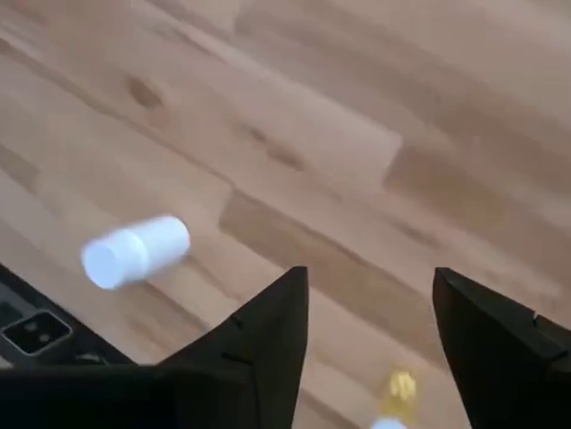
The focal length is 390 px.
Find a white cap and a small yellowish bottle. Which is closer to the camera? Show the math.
White cap: pixel (125, 255), depth: about 26.1 cm
Small yellowish bottle: pixel (400, 395), depth: about 29.0 cm
Depths: 26.1 < 29.0
Closer: white cap
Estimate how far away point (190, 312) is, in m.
0.345
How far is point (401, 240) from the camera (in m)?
0.267
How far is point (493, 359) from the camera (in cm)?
7.3
